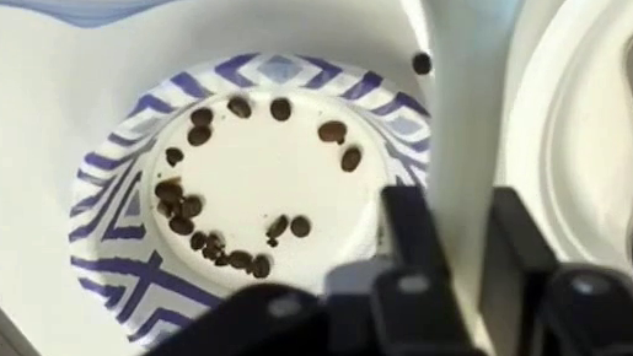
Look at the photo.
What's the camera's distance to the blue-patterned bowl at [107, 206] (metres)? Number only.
0.334

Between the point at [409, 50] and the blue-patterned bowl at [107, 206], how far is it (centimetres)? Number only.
12.8

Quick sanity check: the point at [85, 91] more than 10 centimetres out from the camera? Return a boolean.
true

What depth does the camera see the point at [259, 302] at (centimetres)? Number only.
12.0

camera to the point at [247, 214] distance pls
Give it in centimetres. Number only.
37.2

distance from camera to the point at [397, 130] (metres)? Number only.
0.321

